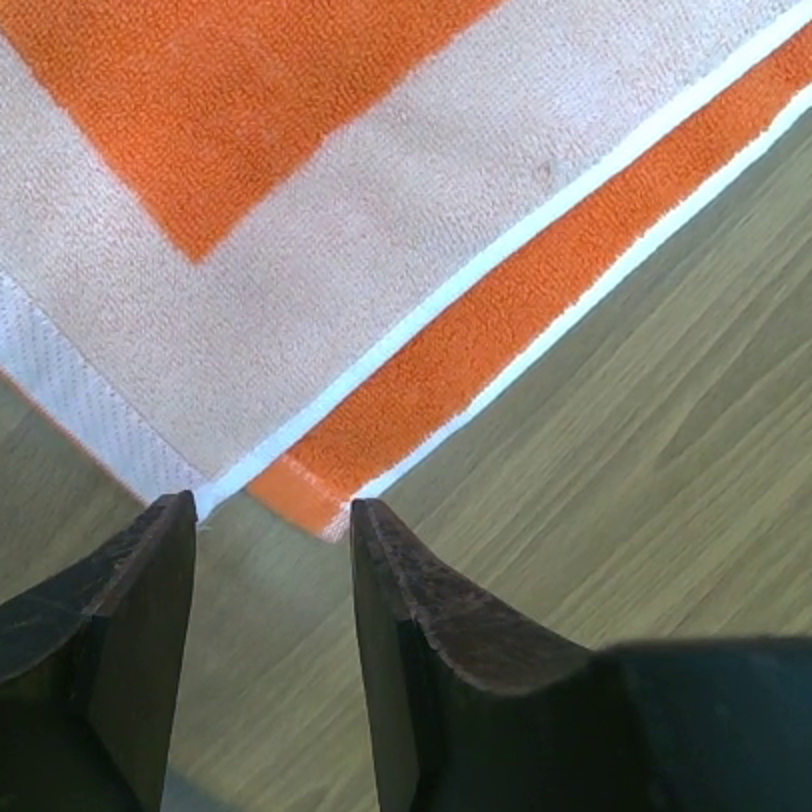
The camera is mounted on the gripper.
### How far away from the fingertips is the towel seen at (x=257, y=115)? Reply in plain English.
The straight-line distance between the gripper tips and the towel seen at (x=257, y=115) is 9.2 centimeters.

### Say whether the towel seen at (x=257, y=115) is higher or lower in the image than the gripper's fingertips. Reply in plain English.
The towel seen at (x=257, y=115) is higher in the image.

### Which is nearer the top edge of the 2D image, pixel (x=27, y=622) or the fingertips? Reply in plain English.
The fingertips are nearer the top of the 2D image than pixel (x=27, y=622).

